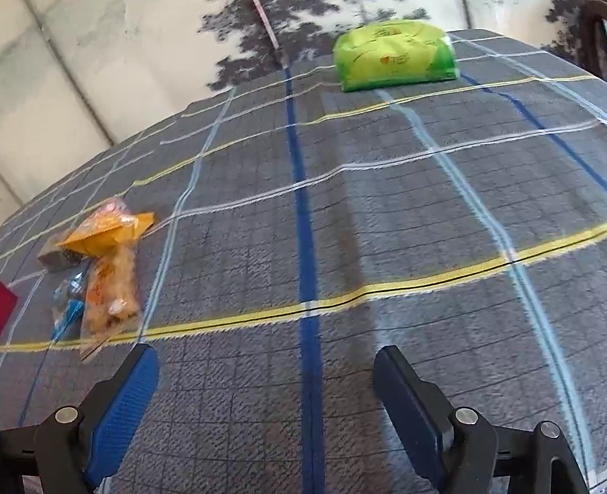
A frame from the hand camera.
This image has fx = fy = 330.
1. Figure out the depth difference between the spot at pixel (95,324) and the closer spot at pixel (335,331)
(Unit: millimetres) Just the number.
36
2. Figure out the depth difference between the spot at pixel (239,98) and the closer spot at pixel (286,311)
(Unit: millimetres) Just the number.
315
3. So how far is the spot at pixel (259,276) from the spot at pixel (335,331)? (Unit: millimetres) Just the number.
59
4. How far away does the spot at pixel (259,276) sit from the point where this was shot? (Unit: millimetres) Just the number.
181
